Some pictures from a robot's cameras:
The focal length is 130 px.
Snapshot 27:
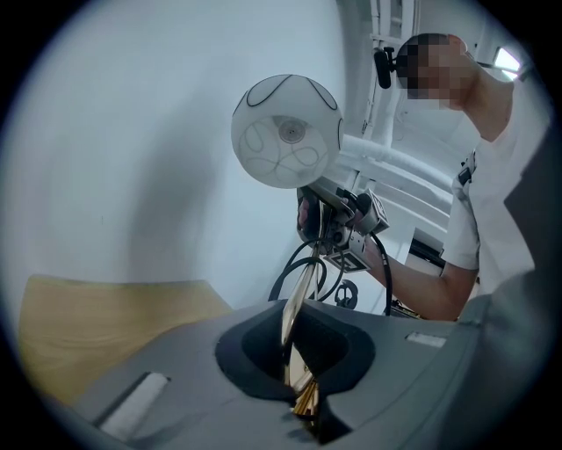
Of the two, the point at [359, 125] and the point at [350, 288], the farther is the point at [359, 125].
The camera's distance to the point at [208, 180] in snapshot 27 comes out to 37 centimetres.
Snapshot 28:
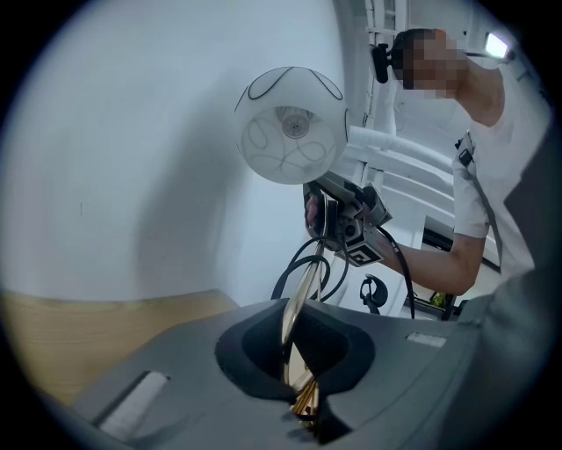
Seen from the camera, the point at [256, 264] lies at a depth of 60 centimetres.
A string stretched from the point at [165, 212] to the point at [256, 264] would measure 46 centimetres.
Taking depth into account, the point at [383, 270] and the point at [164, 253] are 148 centimetres apart.
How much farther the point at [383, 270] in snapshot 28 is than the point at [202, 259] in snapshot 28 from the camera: 70 centimetres.
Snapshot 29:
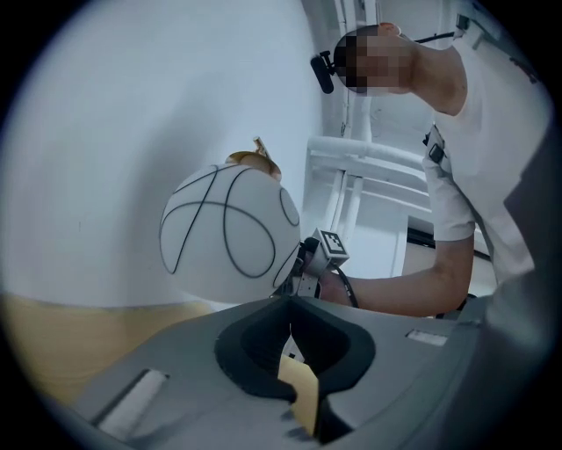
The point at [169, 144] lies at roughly 22 centimetres from the camera.
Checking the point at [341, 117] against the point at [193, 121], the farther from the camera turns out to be the point at [341, 117].
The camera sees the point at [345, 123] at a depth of 133 centimetres.
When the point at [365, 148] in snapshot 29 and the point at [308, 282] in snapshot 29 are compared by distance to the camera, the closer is the point at [308, 282] in snapshot 29.
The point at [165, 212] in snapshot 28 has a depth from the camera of 21 centimetres.
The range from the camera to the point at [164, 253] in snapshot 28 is 22 centimetres.
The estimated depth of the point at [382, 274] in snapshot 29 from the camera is 106 centimetres.
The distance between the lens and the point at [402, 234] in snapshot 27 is 111 centimetres.
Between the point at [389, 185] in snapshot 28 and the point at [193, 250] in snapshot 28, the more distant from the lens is the point at [389, 185] in snapshot 28.
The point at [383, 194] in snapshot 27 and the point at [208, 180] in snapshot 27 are 162 centimetres apart.
